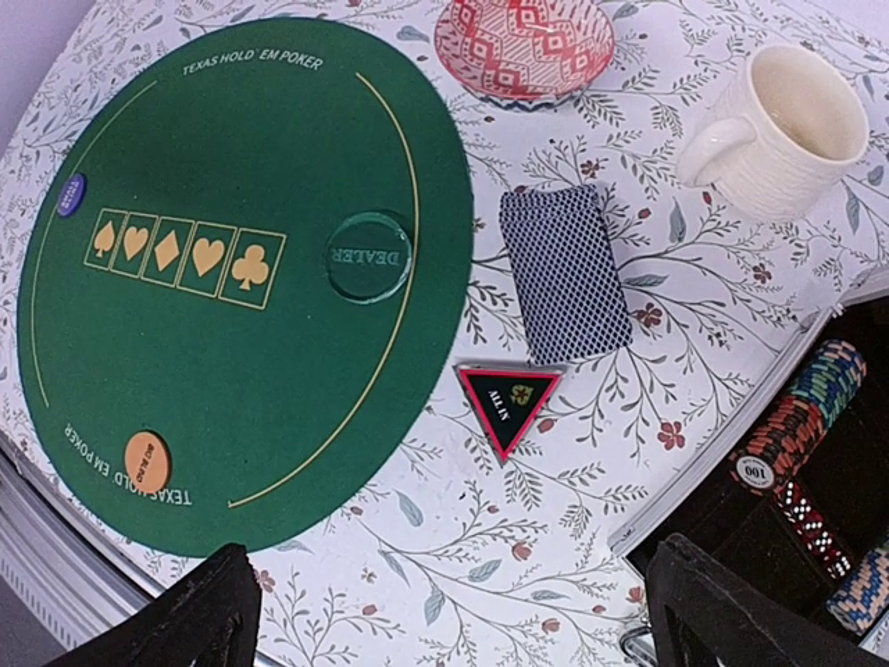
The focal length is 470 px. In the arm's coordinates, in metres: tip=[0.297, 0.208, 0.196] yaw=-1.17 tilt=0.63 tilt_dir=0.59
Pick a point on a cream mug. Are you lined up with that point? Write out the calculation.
Cream mug: at (798, 96)
Spot straight below the gripper: (494, 472)
Error right in the picture ≈ 0.222 m
Error up in the picture ≈ 0.225 m
Picture right, in the arm's axes = (cos(yaw), sin(yaw)) = (cos(-1.17), sin(-1.17)) = (0.390, -0.921)
Picture up, in the arm's axes = (-sin(yaw), cos(yaw)) = (0.921, 0.390)
Move = error right × picture right + error up × picture up = 0.222 × (0.390, -0.921) + 0.225 × (0.921, 0.390) = (0.294, -0.117) m
Goal = tip + move = (0.297, 0.208) + (0.294, -0.117) = (0.591, 0.091) m
Distance to move = √(0.294² + (-0.117)²) = 0.316 m
Lined up (within 0.02 m)? 0.316 ≥ 0.02, so no
